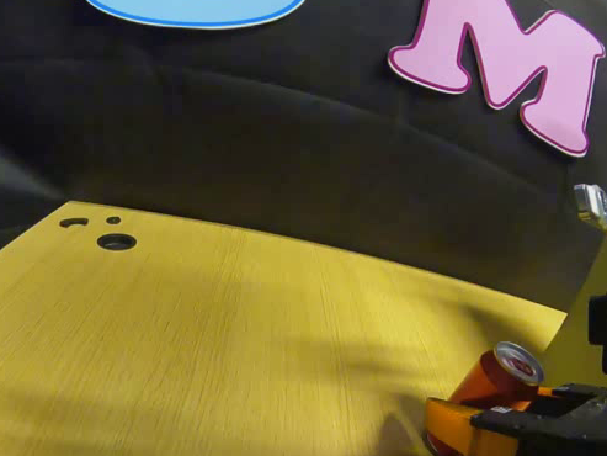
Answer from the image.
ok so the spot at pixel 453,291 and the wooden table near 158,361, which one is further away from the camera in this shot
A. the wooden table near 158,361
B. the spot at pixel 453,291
B
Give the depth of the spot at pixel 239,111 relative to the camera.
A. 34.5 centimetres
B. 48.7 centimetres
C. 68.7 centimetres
B
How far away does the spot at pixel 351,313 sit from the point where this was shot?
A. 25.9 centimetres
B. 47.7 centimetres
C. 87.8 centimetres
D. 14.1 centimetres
B
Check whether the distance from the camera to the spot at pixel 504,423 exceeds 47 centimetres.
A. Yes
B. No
B
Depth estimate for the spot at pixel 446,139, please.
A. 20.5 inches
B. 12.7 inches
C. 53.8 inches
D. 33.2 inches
A
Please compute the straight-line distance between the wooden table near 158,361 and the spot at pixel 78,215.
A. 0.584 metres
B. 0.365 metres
B
